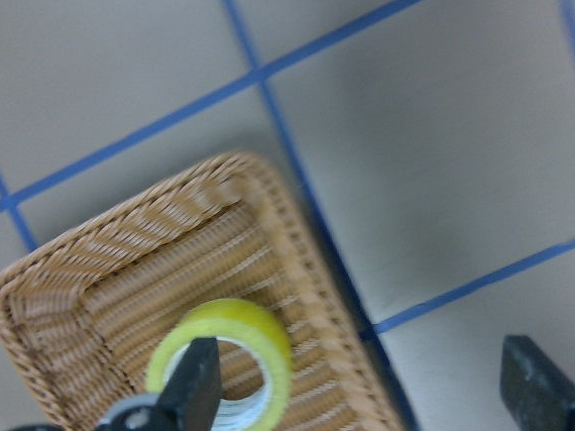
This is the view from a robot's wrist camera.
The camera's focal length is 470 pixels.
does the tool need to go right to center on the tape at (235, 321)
no
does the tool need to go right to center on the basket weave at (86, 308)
no
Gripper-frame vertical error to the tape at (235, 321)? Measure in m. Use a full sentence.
In gripper coordinates, the vertical correction needed to align with the tape at (235, 321) is 0.068 metres down.
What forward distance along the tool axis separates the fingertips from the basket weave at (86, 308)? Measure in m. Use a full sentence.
Looking down the gripper's axis, the fingertips are behind the basket weave at (86, 308) by 0.225 metres.
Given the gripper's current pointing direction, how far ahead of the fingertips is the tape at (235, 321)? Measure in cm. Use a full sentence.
The forward distance from the fingertips along the gripper's axis to the tape at (235, 321) is 18.4 centimetres.
